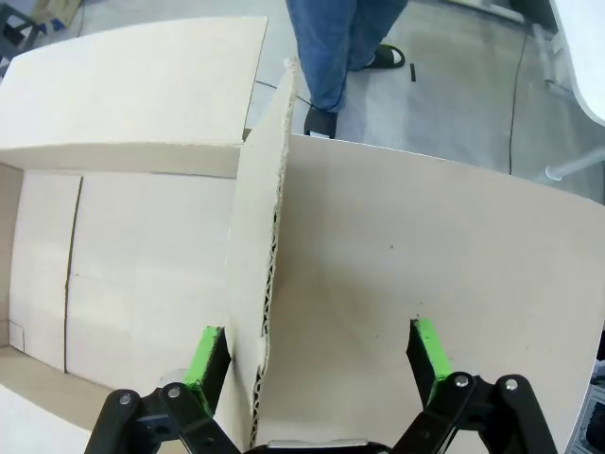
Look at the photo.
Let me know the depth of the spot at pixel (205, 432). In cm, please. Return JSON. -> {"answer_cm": 7.8}
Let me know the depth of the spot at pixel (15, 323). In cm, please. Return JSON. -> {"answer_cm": 32.7}
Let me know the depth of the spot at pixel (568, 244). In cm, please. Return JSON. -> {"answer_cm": 30.2}
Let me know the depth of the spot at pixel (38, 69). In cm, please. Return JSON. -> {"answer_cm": 25.9}
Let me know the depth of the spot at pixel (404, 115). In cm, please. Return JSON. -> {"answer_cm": 118.7}
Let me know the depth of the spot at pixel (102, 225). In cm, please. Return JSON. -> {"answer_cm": 33.0}
